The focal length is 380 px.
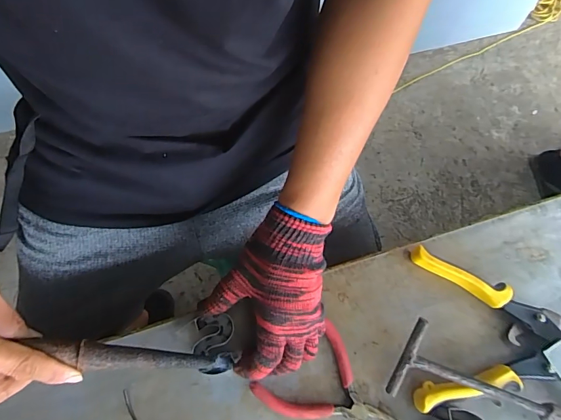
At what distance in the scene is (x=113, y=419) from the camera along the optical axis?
0.374m

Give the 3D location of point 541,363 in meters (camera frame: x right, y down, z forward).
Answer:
(0.263, 0.152, 0.446)

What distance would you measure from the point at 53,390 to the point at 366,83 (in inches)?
15.91

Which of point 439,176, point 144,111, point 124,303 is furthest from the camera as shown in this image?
point 439,176

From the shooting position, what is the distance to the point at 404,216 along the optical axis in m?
1.334

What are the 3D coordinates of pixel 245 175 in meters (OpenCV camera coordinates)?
(-0.041, -0.040, 0.423)

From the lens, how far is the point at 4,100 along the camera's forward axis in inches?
43.37

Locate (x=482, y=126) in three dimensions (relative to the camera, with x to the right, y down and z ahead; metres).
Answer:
(0.753, -0.328, 1.506)

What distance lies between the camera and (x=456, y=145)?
1.450 metres

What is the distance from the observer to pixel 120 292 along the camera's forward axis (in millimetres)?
475

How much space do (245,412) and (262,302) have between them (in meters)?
0.116

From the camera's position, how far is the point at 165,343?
40.1 cm

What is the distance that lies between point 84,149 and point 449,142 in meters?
1.375

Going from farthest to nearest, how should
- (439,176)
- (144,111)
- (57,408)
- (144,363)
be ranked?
(439,176)
(57,408)
(144,363)
(144,111)

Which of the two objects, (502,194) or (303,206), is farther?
(502,194)

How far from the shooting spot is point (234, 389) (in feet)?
1.311

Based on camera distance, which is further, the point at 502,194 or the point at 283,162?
the point at 502,194

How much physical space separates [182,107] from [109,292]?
28.5cm

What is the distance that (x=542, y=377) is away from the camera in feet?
1.474

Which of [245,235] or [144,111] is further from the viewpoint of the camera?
[245,235]

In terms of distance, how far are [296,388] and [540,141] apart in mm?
1528

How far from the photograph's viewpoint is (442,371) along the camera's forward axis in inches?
15.90

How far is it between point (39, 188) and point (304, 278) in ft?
0.988
